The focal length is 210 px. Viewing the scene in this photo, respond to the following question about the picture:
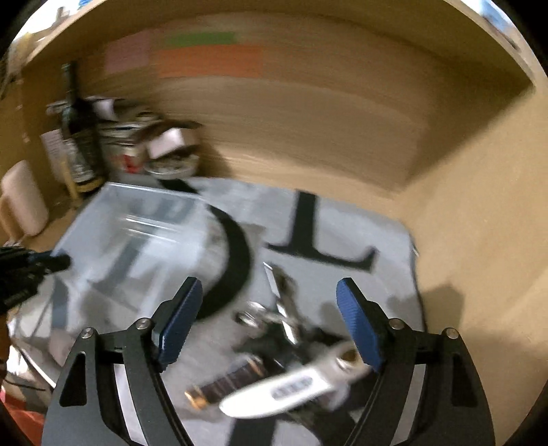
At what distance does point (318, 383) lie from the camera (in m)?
0.153

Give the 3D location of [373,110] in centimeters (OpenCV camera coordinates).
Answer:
(17.9, -20.0, 28.8)

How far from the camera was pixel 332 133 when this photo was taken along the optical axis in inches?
13.29

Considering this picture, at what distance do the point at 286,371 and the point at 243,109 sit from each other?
396 mm

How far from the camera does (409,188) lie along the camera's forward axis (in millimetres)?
337

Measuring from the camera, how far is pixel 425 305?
0.230 meters

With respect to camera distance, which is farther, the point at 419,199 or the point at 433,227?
the point at 419,199

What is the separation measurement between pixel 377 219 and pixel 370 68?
0.863 feet

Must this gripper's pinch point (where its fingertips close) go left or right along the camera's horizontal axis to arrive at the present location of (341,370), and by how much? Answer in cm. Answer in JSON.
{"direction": "right", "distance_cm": 6.6}

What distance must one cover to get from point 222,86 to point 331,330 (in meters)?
0.411

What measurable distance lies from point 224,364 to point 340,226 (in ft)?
0.877

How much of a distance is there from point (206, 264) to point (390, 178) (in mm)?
369

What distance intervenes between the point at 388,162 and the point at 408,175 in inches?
2.10

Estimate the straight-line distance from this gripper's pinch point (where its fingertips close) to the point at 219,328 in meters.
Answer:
0.118

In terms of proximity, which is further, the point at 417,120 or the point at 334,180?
the point at 334,180

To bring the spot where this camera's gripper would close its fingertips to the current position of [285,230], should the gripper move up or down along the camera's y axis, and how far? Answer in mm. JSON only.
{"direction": "up", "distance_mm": 32}

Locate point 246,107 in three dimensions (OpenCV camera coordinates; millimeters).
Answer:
(-40, -215, 333)

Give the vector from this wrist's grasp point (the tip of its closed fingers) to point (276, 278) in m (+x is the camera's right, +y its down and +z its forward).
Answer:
(0.008, 0.025, 0.121)

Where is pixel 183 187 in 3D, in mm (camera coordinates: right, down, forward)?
(-151, -71, 352)

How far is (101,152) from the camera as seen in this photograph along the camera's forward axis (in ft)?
0.911

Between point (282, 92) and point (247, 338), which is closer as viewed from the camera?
point (247, 338)

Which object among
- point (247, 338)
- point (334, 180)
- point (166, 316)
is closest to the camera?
point (166, 316)

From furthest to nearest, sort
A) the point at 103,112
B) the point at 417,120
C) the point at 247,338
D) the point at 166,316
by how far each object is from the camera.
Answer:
the point at 417,120 → the point at 103,112 → the point at 247,338 → the point at 166,316

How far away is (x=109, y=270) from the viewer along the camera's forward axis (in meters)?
0.224

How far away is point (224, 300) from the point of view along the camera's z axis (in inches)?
9.10

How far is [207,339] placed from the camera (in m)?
0.194

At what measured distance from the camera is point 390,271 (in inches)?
11.07
